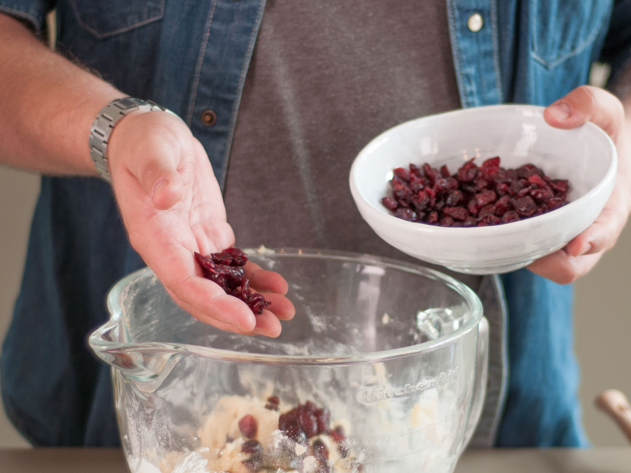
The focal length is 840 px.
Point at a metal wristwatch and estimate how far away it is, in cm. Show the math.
Location: (110, 124)
Edge pixels: (91, 158), (134, 98)
Span in the image = √((134 − 91)² + (158 − 98)²) = 74 px
Actual span ≈ 4.8 cm
Depth = focal length × actual span ÷ span in the image = 840 × 4.8 ÷ 74 = 54.5 cm
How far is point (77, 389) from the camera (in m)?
0.75
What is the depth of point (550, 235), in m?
0.51
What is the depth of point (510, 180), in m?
0.58
